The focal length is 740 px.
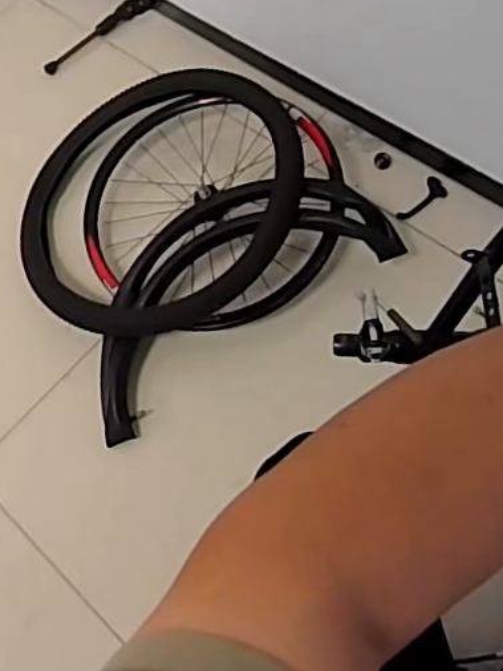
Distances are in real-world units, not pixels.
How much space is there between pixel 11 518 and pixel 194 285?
0.473m

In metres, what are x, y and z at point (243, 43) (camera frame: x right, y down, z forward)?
(-0.015, -0.571, 1.415)

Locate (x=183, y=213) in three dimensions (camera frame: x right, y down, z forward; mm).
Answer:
(-116, -210, 1261)

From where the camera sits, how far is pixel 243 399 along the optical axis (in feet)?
4.010

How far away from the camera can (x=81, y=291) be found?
4.097 feet

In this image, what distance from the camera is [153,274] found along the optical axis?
1.242 meters

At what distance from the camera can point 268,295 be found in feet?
4.013

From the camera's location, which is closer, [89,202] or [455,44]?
[455,44]

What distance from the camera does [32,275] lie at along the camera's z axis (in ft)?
4.260

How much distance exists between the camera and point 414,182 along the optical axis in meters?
1.334

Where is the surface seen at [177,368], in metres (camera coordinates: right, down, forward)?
(-0.121, 0.053, 1.213)

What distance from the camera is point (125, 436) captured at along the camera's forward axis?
119.0 cm

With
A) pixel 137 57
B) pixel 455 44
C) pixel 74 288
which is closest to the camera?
pixel 455 44

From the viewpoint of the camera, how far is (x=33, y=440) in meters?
1.205

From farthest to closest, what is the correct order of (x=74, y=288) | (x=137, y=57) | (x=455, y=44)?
(x=137, y=57)
(x=74, y=288)
(x=455, y=44)

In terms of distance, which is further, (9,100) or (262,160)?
(9,100)

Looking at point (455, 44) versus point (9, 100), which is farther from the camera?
point (9, 100)

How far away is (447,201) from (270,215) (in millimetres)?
351

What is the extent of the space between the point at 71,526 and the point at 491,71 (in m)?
0.941

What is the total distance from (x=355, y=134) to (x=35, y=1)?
837mm

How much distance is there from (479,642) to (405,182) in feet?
2.434

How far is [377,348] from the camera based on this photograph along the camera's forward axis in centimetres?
67.4

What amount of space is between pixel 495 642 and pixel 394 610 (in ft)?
2.727
